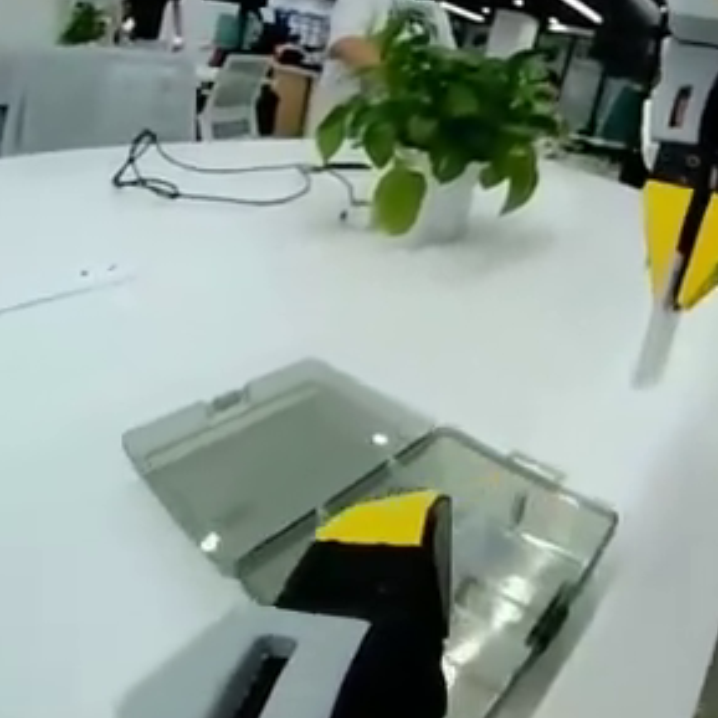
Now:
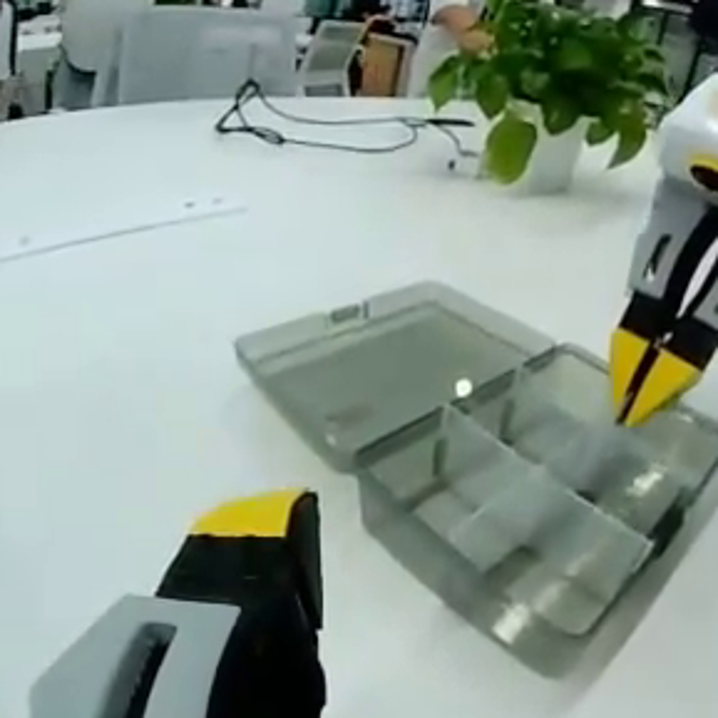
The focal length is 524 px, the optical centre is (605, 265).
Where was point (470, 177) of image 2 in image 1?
[362, 229]
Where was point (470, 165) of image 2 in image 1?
[362, 215]
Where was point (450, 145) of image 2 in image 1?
[344, 193]
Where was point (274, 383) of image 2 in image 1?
[161, 481]
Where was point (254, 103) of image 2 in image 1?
[150, 153]
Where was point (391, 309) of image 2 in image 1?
[273, 391]
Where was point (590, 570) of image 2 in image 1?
[478, 657]
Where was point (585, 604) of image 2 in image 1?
[474, 697]
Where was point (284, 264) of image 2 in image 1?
[171, 341]
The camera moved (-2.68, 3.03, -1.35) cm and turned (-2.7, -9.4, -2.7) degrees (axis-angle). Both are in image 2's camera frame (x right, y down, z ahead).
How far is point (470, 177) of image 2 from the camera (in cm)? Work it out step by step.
In image 1: (362, 229)
Lens distortion: too large to triangulate
Depth ≈ 73.5 cm
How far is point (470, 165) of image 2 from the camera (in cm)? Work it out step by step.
In image 1: (362, 215)
Lens distortion: too large to triangulate
Depth ≈ 78.6 cm
